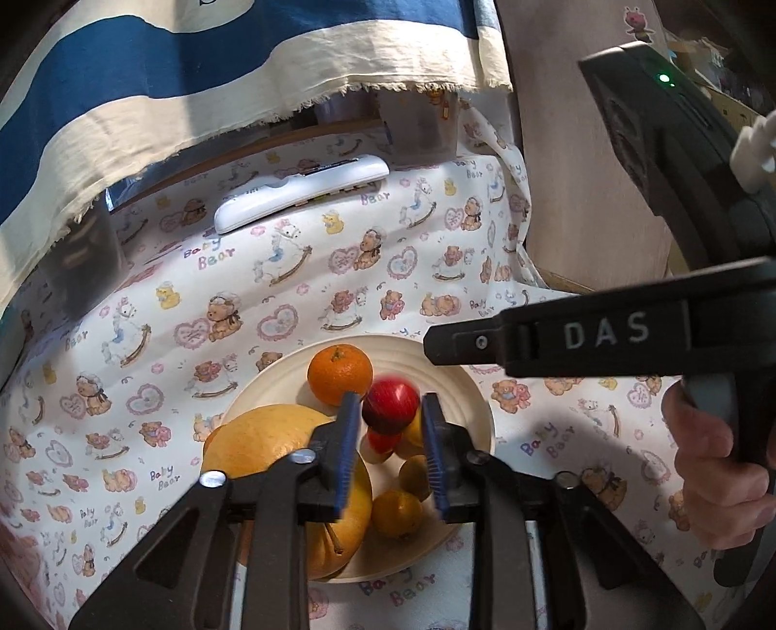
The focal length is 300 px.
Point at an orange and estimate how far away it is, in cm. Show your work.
Position in the image: (340, 368)
Edge pixels: (309, 385), (370, 362)
Size in the image = sqrt((370 - 309)**2 + (385 - 362)**2) = 65 px
Real size ~ 4.9 cm
Depth = focal length * real size / size in the image = 300 * 4.9 / 65 = 22.6 cm
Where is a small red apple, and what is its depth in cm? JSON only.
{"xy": [392, 401], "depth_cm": 10.9}
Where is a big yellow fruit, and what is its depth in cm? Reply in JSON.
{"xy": [246, 445], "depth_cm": 10.1}
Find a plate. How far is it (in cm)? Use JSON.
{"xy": [381, 556], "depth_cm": 12.1}
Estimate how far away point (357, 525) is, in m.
0.112
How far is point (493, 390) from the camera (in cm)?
21.1
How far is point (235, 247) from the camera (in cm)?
18.1
